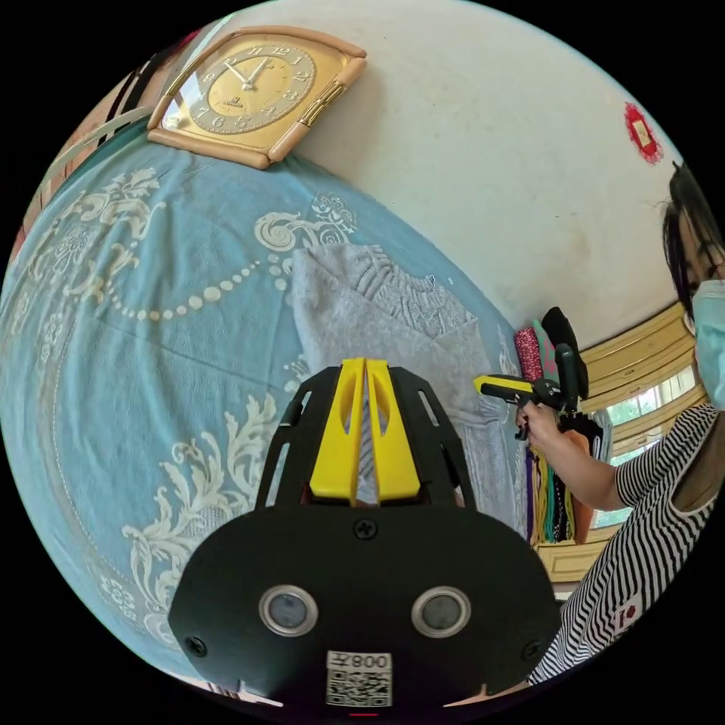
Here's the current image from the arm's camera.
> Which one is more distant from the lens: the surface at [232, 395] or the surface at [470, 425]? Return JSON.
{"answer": "surface at [470, 425]"}
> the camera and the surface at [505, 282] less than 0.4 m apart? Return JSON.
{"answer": false}
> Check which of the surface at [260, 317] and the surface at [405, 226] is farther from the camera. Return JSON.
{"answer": "surface at [405, 226]"}
